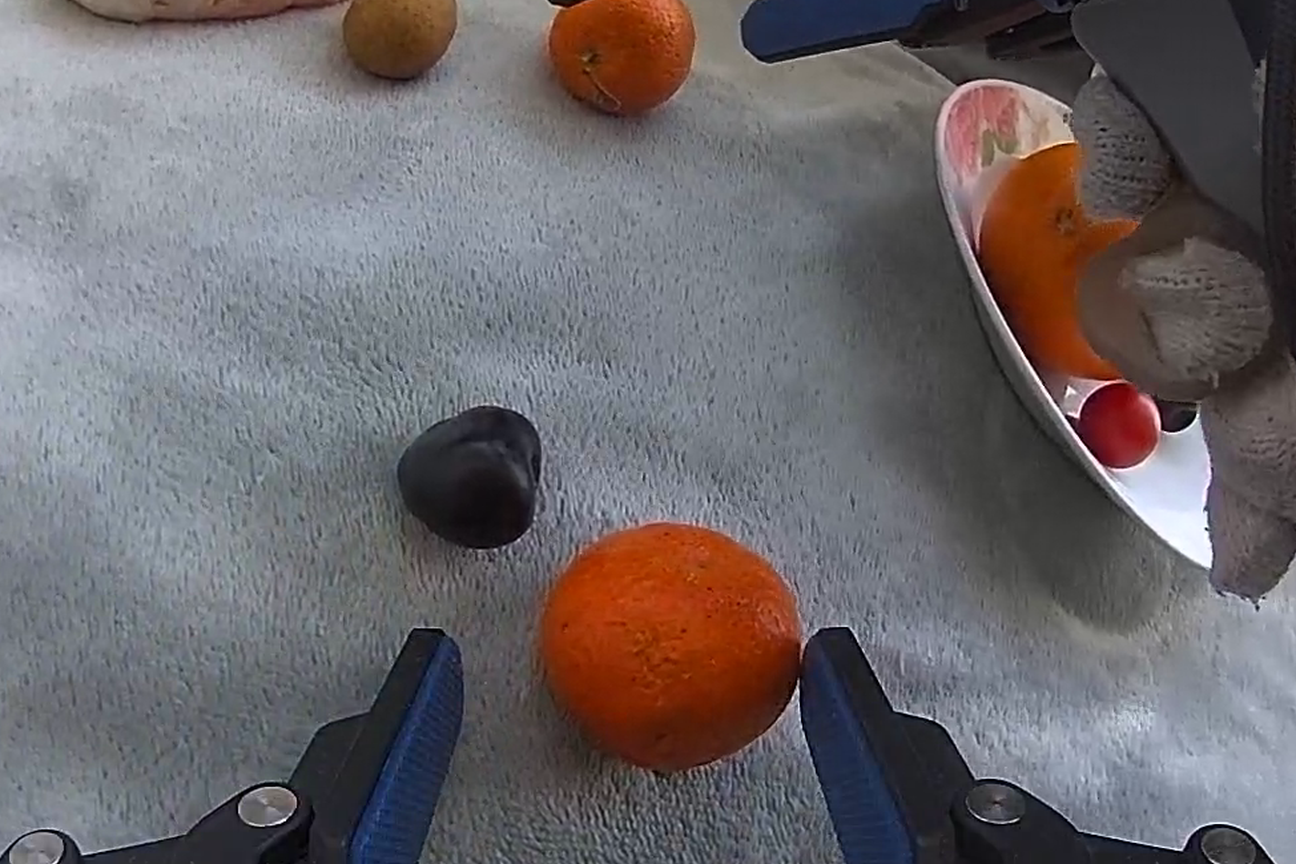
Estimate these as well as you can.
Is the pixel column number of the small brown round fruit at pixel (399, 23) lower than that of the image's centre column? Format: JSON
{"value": "yes"}
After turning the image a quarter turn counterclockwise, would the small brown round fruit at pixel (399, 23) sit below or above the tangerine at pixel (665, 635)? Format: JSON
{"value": "below"}
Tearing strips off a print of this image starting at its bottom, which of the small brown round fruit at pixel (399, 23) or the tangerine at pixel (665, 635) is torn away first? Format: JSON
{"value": "the tangerine"}
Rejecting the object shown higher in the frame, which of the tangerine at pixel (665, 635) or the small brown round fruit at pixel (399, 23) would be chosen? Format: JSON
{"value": "the tangerine"}
